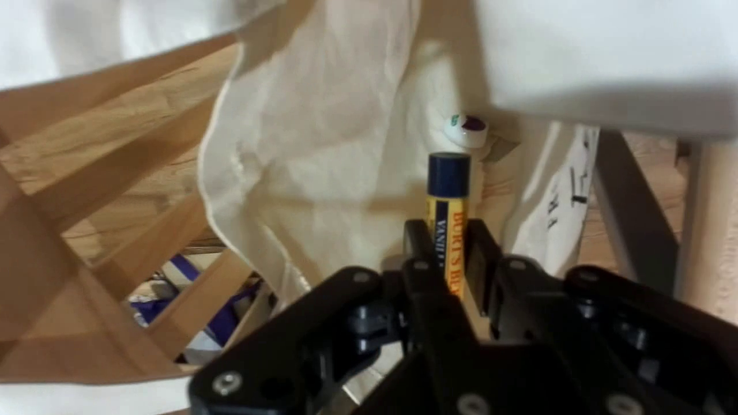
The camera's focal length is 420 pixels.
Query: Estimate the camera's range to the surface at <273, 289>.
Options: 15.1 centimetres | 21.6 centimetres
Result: 21.6 centimetres
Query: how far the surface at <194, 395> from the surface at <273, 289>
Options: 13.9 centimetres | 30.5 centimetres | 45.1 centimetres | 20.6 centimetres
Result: 13.9 centimetres
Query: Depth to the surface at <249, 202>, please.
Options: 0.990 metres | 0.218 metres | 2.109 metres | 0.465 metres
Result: 0.218 metres
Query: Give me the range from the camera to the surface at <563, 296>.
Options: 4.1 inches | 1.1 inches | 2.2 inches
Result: 4.1 inches
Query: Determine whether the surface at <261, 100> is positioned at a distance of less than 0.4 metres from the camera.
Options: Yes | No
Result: Yes
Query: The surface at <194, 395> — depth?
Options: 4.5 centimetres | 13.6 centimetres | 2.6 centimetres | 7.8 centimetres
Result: 7.8 centimetres
